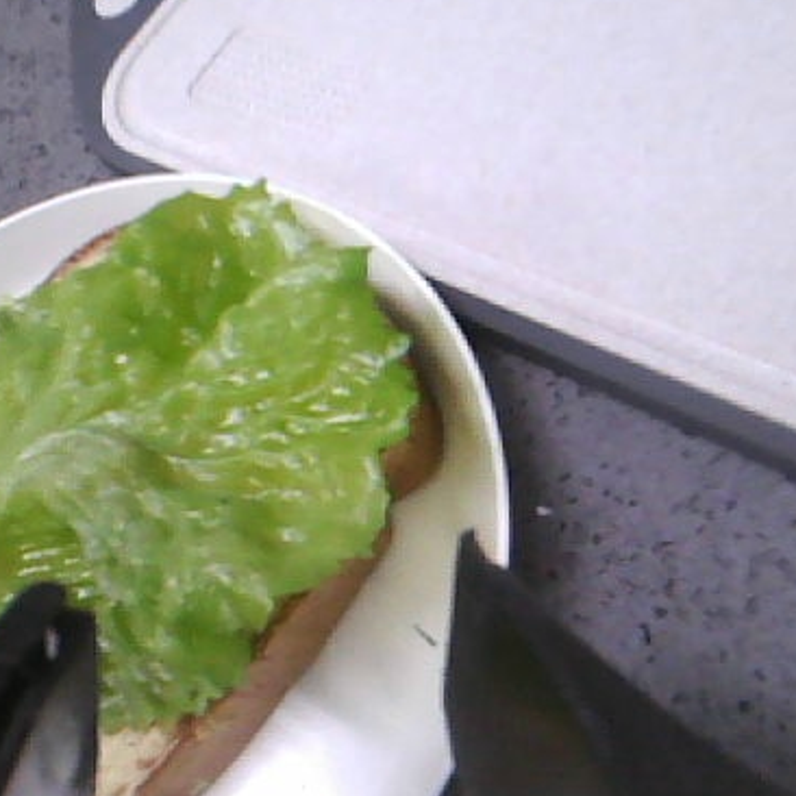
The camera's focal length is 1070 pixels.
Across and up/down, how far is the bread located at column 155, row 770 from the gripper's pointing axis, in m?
Shift 0.018 m left and 0.059 m down.
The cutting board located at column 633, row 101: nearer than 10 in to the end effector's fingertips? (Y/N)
Y
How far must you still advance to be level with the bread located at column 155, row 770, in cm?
Still 4.9 cm.
